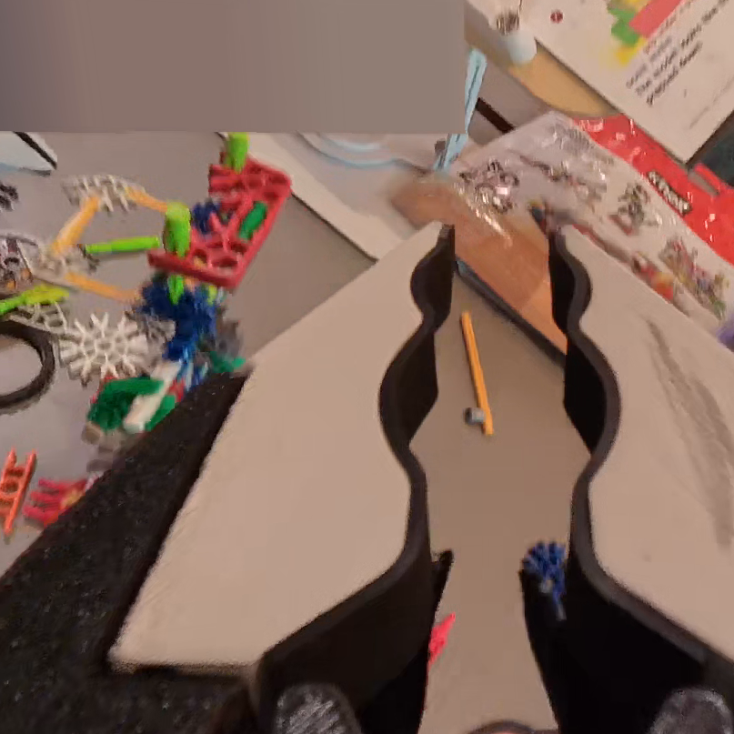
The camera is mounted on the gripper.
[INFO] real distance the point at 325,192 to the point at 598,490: 442 mm.
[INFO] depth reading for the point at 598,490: 77 mm.
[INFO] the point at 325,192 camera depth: 495 mm.
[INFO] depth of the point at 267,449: 89 mm.
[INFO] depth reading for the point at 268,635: 70 mm.
